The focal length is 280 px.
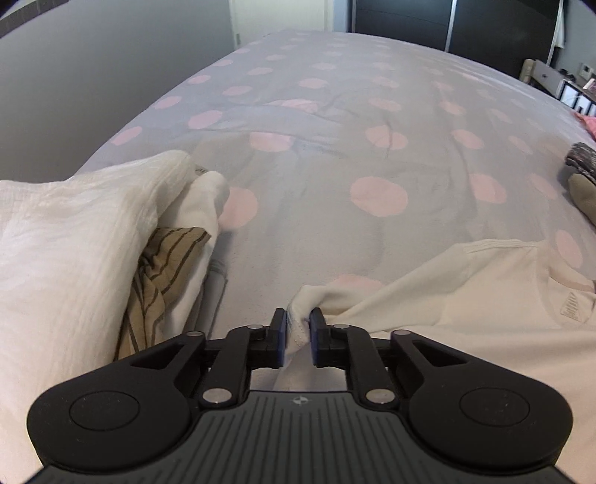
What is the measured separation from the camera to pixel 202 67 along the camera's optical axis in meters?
1.71

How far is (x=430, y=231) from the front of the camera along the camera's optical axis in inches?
11.61

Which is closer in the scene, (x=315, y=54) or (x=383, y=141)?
(x=383, y=141)

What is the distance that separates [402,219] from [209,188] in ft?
0.70

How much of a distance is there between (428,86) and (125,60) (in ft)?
4.94

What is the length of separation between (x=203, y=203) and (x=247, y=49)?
0.94 metres

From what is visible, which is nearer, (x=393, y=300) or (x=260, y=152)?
(x=393, y=300)

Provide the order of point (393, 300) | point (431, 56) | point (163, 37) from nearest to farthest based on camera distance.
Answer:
1. point (393, 300)
2. point (431, 56)
3. point (163, 37)

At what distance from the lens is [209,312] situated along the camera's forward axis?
227 millimetres

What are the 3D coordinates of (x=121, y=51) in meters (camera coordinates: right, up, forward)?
(-0.970, 1.071, 0.969)

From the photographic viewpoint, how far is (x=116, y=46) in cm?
91.7

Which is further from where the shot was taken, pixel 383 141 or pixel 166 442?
pixel 383 141

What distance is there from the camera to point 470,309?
0.20 meters

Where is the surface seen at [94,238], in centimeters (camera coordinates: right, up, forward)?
(-11.5, 0.6, 12.3)

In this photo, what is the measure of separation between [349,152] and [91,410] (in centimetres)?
40.1

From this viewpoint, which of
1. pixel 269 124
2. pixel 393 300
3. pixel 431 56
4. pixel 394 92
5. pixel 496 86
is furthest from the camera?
pixel 431 56

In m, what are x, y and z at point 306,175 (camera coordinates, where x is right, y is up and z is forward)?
(0.008, 0.094, 0.348)

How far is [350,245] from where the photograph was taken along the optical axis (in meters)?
0.28

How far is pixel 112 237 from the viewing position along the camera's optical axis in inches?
5.03

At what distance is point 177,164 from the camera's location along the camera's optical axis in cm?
20.1

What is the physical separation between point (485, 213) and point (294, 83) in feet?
1.63

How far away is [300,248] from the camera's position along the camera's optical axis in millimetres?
280

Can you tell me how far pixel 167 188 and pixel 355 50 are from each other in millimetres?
931
